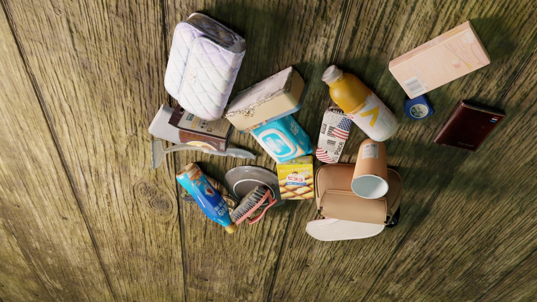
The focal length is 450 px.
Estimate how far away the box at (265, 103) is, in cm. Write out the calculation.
Edge pixels: (229, 121), (305, 82)
True size ≈ 17.3 cm
Apparent size = sqrt((305 - 229)^2 + (121 - 82)^2) = 85 px
Distance from the camera = focal length * true size / apparent size = 450 * 17.3 / 85 = 91.6 cm
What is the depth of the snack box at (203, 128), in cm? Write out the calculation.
Edge pixels: (168, 120), (229, 138)
True size ≈ 13.8 cm
Apparent size = sqrt((229 - 168)^2 + (138 - 120)^2) = 64 px
Distance from the camera = focal length * true size / apparent size = 450 * 13.8 / 64 = 97.0 cm
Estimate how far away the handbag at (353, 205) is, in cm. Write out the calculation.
Edge pixels: (315, 189), (401, 197)
True size ≈ 20.3 cm
Apparent size = sqrt((401 - 315)^2 + (197 - 189)^2) = 86 px
Distance from the camera = focal length * true size / apparent size = 450 * 20.3 / 86 = 106.2 cm
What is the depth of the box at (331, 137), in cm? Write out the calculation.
Edge pixels: (339, 107), (325, 162)
True size ≈ 12.7 cm
Apparent size = sqrt((339 - 325)^2 + (162 - 107)^2) = 57 px
Distance from the camera = focal length * true size / apparent size = 450 * 12.7 / 57 = 100.3 cm
